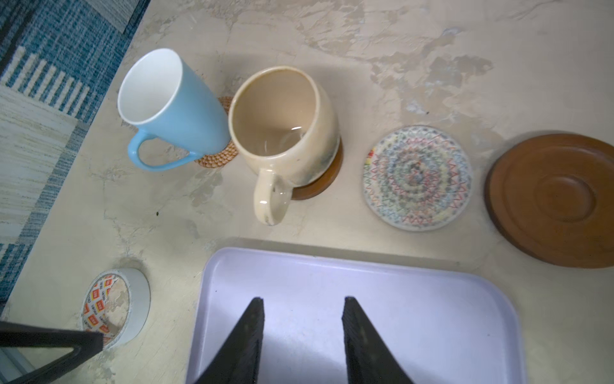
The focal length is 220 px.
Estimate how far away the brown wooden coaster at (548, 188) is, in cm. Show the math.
Physical size: about 10.8 cm
Edges: (549, 134), (549, 262)
Apparent size = 262 - 134 = 128 px
Depth = focal length * physical size / apparent size = 220 * 10.8 / 128 = 18.6 cm
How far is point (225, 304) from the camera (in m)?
0.26
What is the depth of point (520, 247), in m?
0.19
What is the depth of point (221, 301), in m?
0.26
